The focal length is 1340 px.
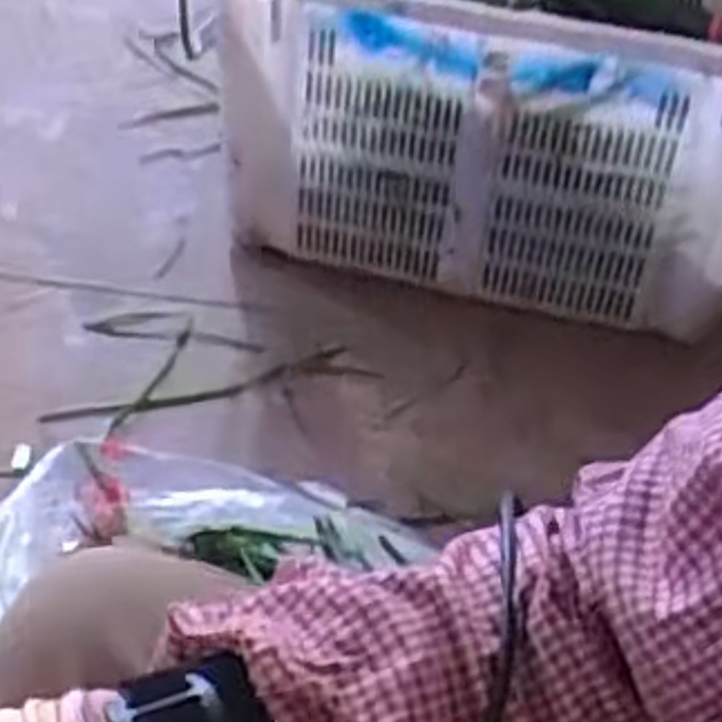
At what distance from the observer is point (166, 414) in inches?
54.85

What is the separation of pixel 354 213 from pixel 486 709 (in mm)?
1211

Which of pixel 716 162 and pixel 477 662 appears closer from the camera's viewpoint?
pixel 477 662

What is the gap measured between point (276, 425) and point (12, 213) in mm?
541

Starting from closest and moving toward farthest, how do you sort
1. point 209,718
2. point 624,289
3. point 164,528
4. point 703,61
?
point 209,718, point 164,528, point 703,61, point 624,289

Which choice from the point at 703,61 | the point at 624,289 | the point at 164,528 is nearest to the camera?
the point at 164,528

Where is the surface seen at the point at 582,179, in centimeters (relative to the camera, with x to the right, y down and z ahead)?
(23.7, -19.4, 148.0)

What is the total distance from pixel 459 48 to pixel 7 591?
0.745 meters

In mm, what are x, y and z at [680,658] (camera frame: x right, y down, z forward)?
(95, 89, 401)

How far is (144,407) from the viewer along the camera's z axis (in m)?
1.393

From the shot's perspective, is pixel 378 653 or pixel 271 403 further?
pixel 271 403

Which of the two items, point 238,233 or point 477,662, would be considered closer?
point 477,662

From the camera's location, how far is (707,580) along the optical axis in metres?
0.394

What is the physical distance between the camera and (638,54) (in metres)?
1.346

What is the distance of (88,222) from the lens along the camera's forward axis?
1.693m

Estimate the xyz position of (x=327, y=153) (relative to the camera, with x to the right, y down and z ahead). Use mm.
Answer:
(-39, -236, 1552)

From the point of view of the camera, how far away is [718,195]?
56.40 inches

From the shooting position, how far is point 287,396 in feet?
4.727

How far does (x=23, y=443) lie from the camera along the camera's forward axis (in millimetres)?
1315

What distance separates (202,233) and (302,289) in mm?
157

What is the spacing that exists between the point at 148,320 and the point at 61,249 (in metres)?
0.190

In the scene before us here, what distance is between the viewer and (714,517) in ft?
1.293

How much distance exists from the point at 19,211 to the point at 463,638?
1388 mm
